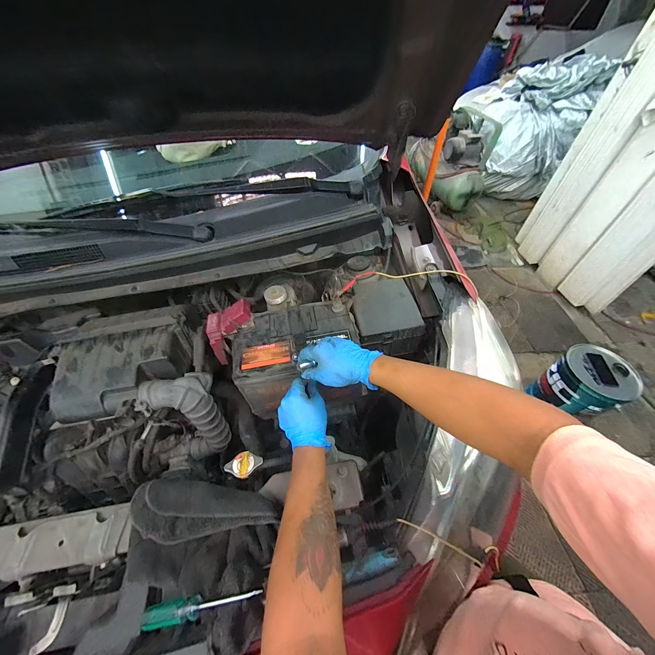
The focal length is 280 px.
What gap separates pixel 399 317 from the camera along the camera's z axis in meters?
0.594

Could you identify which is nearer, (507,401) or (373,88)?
(507,401)

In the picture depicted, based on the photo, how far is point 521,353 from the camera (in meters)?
1.795

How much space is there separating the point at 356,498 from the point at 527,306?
2032mm

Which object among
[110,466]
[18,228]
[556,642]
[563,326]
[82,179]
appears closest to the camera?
[556,642]

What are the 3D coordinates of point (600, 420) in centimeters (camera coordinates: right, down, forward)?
(136.5, 46.5, 137.5)

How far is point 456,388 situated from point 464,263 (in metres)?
2.283

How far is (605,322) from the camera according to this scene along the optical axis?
6.185 feet

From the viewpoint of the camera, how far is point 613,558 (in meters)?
0.195

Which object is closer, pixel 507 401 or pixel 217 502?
pixel 507 401

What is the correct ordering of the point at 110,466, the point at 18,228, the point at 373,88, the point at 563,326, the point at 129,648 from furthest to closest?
1. the point at 563,326
2. the point at 18,228
3. the point at 110,466
4. the point at 373,88
5. the point at 129,648

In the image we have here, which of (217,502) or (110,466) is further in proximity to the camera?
(110,466)

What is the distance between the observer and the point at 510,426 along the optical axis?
286 millimetres

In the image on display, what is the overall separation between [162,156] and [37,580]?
990 millimetres

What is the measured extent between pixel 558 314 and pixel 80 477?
258.6 centimetres

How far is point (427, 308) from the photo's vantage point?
0.643 metres

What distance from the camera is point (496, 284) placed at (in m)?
2.165

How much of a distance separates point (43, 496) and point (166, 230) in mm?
629

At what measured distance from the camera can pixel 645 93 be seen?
1.420m

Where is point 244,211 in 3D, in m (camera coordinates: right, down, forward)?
(-0.203, -0.283, 0.672)

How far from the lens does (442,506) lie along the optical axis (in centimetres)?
40.9

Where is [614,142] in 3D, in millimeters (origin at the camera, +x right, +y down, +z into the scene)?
(1657, -1066, 1589)

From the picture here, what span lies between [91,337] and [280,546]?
55.0 cm
